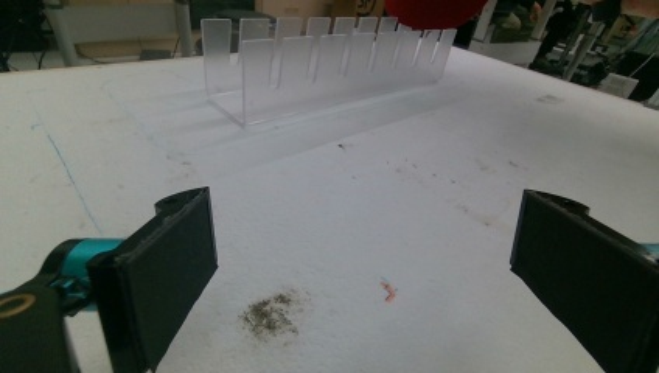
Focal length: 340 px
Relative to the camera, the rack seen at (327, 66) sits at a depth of 0.301 m.
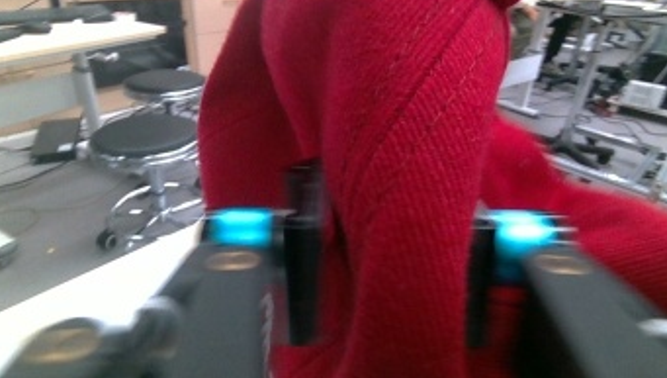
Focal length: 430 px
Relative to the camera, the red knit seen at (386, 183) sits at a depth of 0.074 m.
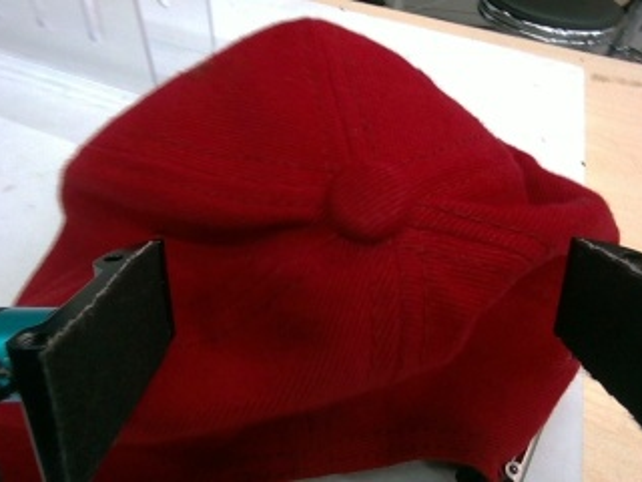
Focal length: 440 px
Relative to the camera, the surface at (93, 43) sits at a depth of 0.253 m.
